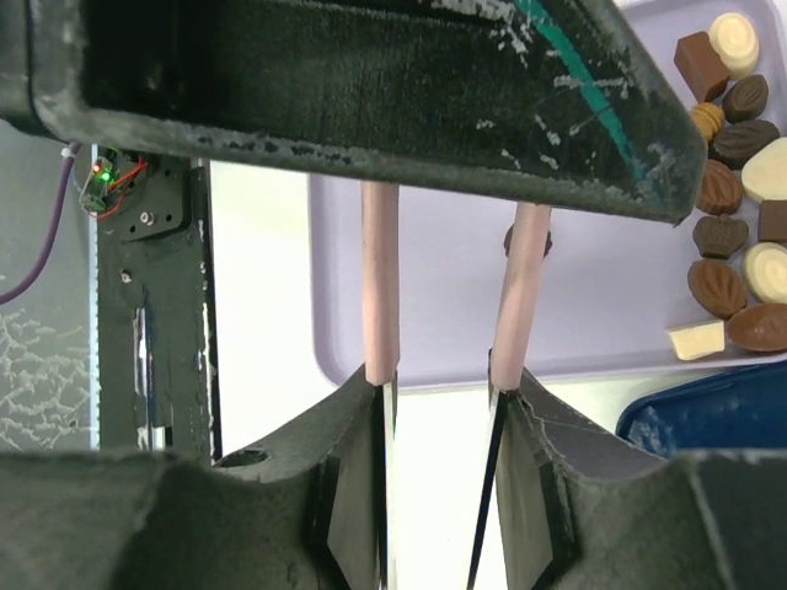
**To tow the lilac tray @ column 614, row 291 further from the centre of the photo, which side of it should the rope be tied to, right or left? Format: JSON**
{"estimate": "right"}

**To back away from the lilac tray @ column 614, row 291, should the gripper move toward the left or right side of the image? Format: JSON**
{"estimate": "left"}

